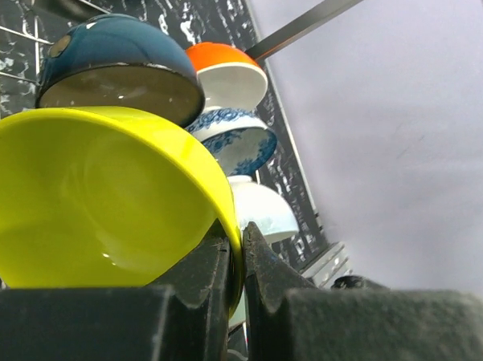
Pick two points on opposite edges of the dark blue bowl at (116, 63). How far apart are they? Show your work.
Physical size ≈ 9.7 cm
Edge pixels: (46, 56), (196, 76)
Apparent size = sqrt((196 - 46)^2 + (76 - 56)^2) = 151 px
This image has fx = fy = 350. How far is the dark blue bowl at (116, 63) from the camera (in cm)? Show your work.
Distance = focal length * physical size / apparent size = 350 * 9.7 / 151 = 22.5 cm
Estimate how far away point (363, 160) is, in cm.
71.8
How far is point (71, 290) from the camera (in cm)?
3.4
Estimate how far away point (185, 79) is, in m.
0.248
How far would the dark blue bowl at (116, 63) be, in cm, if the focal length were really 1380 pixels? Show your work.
Distance = focal length * physical size / apparent size = 1380 * 9.7 / 151 = 88.6 cm
